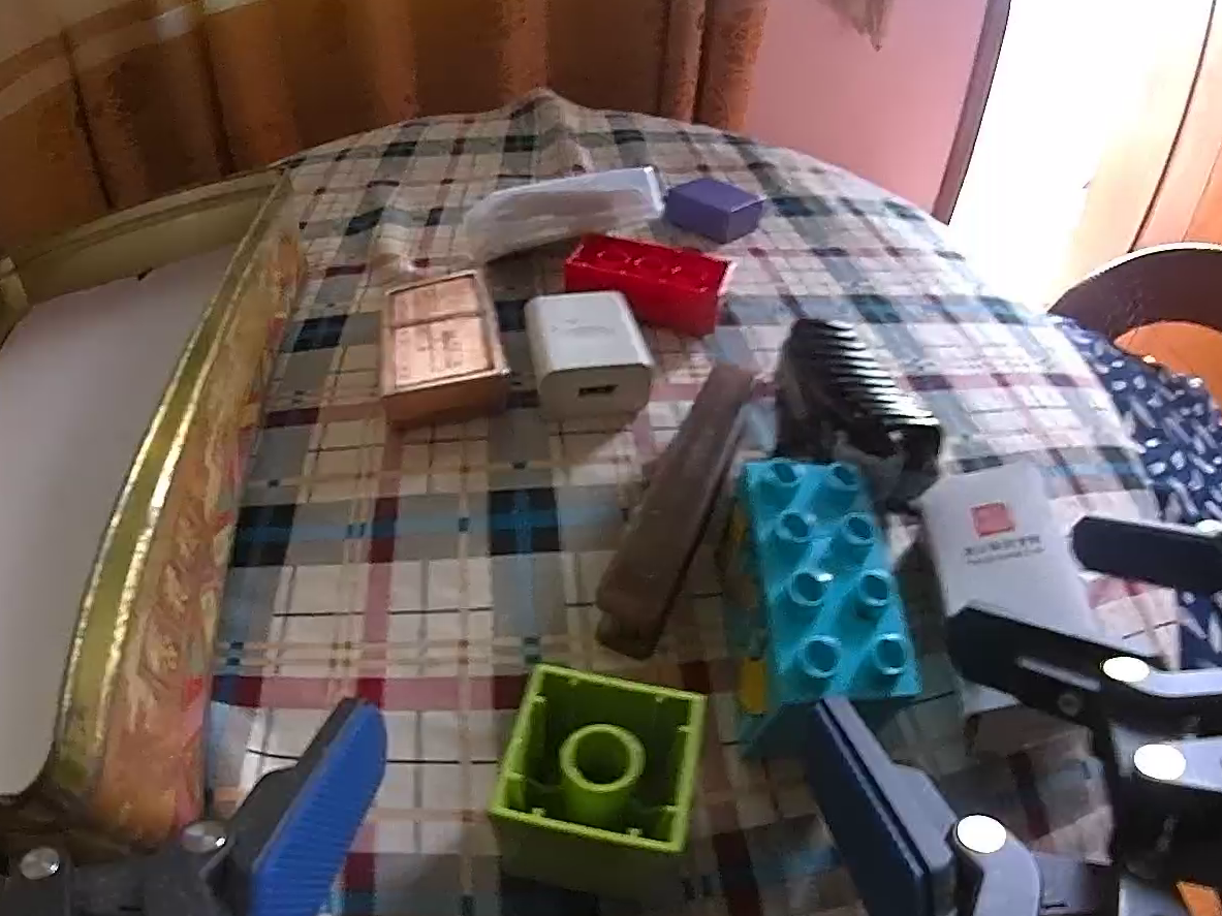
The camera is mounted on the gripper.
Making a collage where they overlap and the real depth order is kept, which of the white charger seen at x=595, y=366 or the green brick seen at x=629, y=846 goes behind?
the white charger
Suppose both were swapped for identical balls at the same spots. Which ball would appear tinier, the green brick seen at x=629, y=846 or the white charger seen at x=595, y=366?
the white charger
